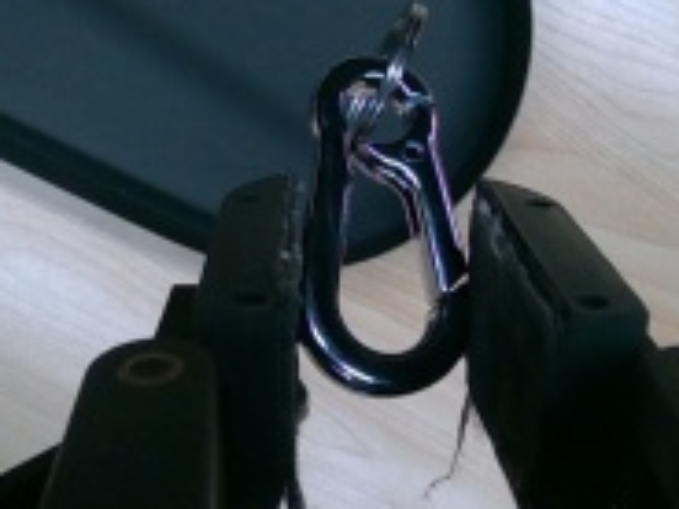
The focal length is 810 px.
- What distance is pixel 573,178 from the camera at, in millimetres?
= 293
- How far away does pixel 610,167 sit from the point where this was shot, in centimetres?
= 29.3
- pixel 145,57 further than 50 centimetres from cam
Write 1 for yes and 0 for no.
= 0
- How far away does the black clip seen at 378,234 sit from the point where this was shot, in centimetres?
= 28.7
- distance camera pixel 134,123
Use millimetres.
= 275
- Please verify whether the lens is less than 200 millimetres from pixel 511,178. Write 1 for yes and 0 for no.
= 0
